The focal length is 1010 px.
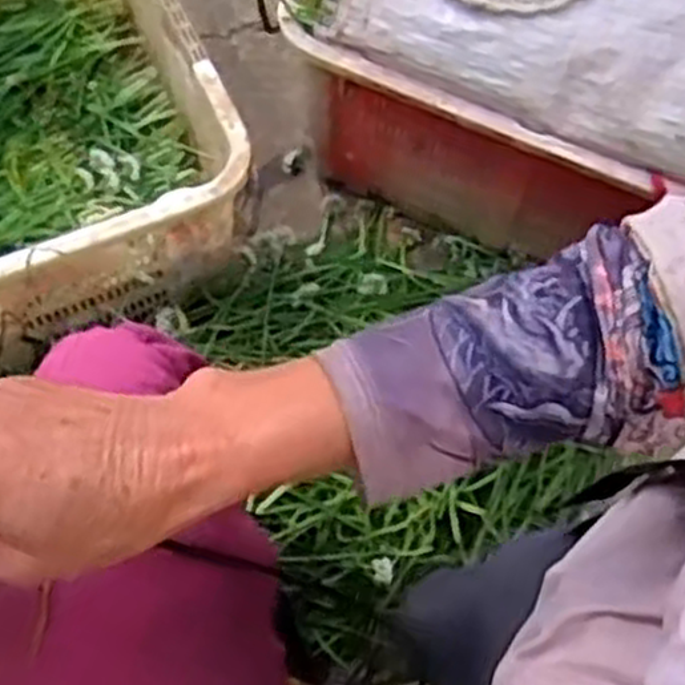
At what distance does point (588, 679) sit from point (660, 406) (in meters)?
0.131

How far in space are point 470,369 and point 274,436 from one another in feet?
0.242

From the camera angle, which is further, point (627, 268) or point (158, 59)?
point (158, 59)

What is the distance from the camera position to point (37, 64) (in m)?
1.366

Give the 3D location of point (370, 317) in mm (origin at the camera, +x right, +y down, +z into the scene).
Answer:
(38, -35, 1376)

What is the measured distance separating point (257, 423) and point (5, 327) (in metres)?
0.937

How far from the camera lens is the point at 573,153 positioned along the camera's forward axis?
3.839ft

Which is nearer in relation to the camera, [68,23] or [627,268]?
[627,268]

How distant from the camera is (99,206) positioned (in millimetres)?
1296

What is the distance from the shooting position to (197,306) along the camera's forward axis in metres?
1.344

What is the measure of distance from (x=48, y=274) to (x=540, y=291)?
89.1 centimetres

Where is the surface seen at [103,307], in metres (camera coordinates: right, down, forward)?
(-0.304, -0.045, 1.280)

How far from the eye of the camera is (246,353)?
4.285 feet

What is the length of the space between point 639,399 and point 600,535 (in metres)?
0.148

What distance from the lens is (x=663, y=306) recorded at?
0.360 metres

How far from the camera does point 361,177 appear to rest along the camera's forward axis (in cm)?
151.5

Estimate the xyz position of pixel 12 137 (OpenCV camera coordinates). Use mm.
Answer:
(-441, -274, 1343)

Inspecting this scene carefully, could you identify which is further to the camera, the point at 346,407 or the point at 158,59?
the point at 158,59

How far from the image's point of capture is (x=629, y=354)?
1.181 ft

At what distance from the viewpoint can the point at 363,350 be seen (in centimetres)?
37.0

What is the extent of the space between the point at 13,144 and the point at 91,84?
0.133 metres
